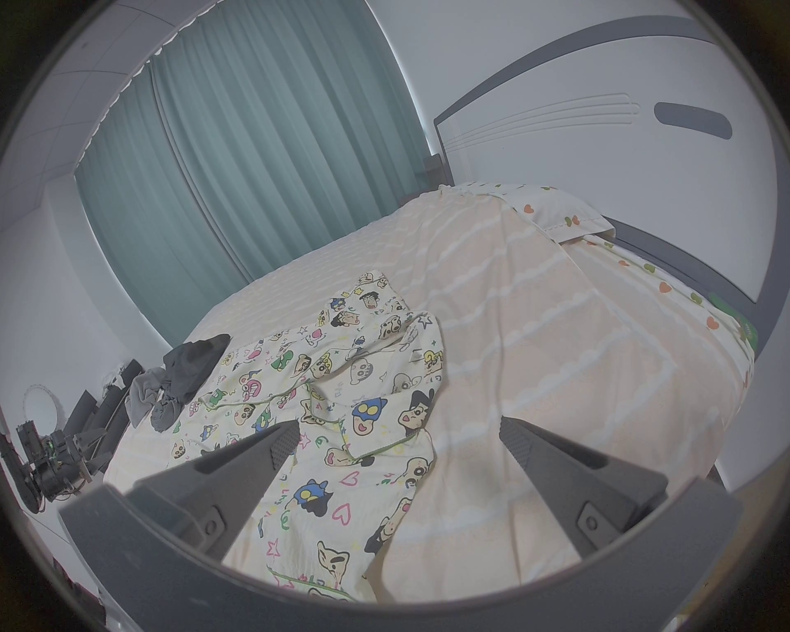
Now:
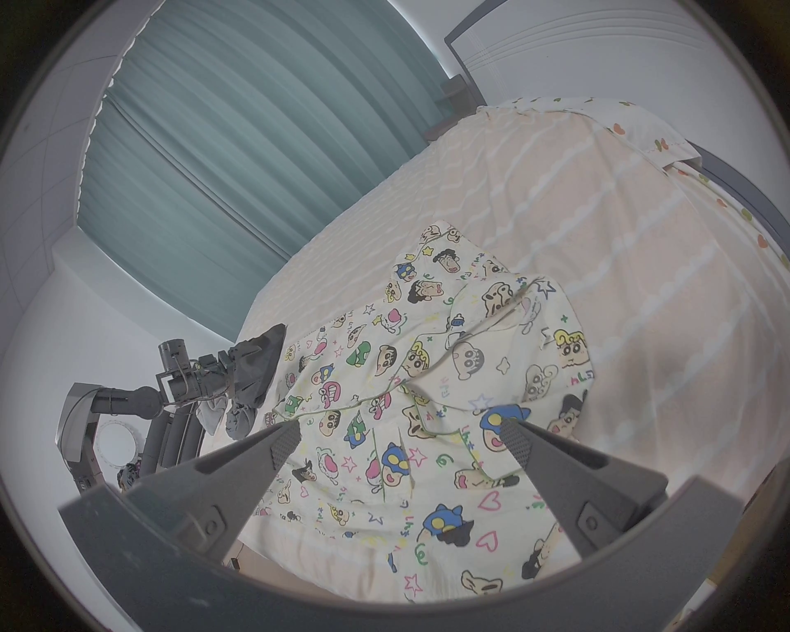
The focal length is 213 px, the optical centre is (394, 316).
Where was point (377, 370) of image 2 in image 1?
[293, 374]
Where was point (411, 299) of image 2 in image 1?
[333, 323]
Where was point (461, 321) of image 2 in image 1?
[362, 341]
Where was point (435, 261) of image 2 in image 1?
[360, 298]
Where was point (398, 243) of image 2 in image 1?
[342, 284]
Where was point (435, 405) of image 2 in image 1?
[327, 402]
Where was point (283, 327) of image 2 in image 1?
[228, 337]
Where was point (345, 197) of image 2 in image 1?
[317, 237]
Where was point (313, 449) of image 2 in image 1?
[224, 435]
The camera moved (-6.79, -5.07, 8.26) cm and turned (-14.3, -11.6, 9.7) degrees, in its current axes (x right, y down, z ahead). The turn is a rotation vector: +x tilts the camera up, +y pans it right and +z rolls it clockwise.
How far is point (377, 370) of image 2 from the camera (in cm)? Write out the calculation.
Match in image 1: (293, 374)
Lens distortion: too large to triangulate
Depth by eye ~ 31.7 cm
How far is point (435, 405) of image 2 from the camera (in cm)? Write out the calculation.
Match in image 1: (327, 402)
Lens distortion: small
With the camera's turn undone = (327, 402) rotated by (14.3, 11.6, -9.7) degrees = (384, 348)
Shift in y = 348 - 405 = -57 px
Pixels from centre = 348 - 316 = 32 px
Depth = (focal length * move down - pixels from centre * move ahead) / shift = (213 * (-5.07) - 32 * 8.26) / (-57) = (-1079.91 - 264.32) / (-57) = -1344.23 / (-57) = 23.6 cm
